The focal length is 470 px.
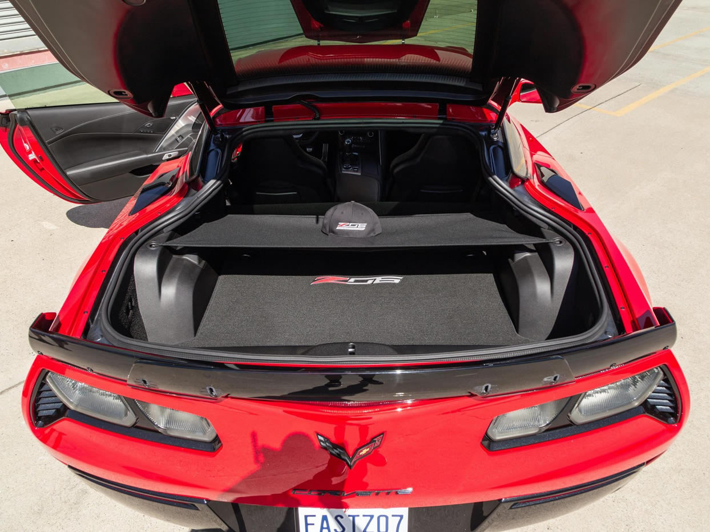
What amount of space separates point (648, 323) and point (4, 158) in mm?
6026

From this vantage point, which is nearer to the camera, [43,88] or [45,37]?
[45,37]

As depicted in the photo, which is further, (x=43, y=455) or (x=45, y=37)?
(x=43, y=455)

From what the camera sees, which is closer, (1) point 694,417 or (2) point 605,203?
(1) point 694,417

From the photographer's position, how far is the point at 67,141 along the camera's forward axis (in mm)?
2970

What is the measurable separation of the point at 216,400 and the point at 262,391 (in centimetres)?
16

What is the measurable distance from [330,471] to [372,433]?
0.55 ft

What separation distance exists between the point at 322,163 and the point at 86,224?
2.34 m

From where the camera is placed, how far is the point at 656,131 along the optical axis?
5.00 m

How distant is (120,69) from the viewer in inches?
62.0

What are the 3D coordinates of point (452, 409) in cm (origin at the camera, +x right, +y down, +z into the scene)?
(24, 35, 115)

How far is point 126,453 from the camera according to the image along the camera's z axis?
131 cm

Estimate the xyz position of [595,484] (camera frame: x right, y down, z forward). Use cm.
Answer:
(67, 61, 130)

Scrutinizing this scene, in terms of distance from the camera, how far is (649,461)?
135cm

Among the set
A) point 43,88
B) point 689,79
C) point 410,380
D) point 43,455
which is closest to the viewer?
point 410,380

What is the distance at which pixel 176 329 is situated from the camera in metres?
1.90

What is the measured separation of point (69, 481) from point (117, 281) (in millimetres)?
996

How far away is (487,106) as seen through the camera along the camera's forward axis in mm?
2091

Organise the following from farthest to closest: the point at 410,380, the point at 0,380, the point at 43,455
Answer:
the point at 0,380 → the point at 43,455 → the point at 410,380

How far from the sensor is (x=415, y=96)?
2014mm

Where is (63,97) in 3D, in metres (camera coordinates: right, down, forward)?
(-1.91, -1.10, 3.06)

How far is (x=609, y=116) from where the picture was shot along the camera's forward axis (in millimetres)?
5377

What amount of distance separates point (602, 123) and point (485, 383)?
5157mm
